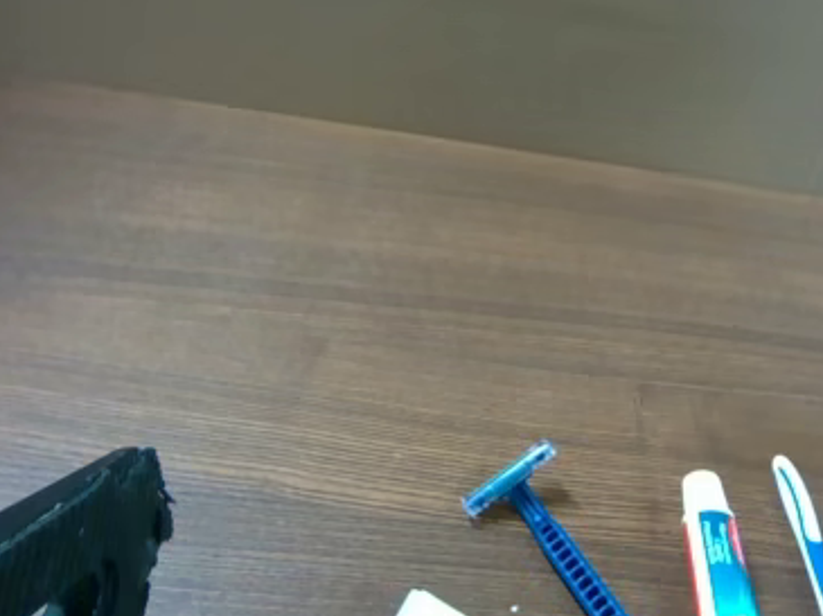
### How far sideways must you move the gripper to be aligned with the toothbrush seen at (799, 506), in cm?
Right 12 cm.

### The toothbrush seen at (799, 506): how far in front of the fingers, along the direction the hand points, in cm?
Approximately 16 cm.

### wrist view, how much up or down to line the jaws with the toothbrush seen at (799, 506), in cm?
Down 17 cm.

